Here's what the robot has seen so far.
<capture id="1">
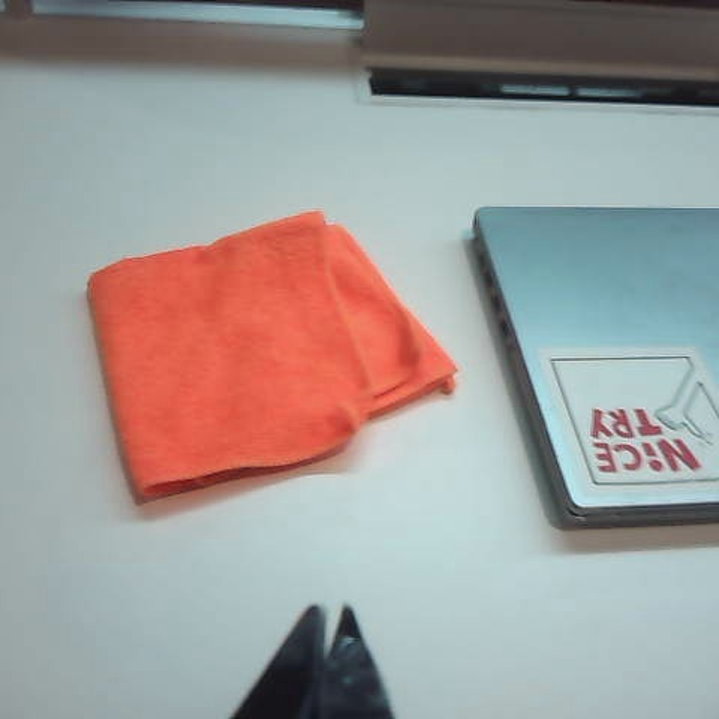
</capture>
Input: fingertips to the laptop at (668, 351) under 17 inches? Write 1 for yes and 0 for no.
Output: 1
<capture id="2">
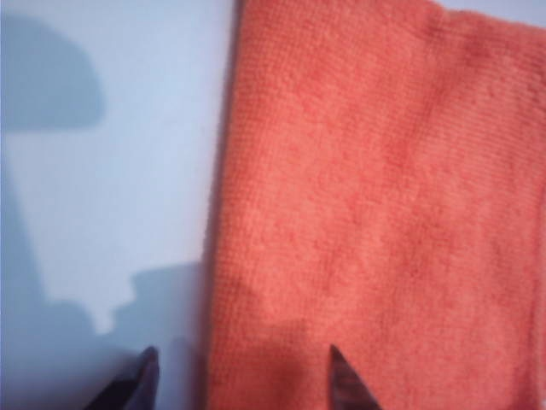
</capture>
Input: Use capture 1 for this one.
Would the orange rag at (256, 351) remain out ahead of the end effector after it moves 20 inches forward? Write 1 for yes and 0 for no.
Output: 0
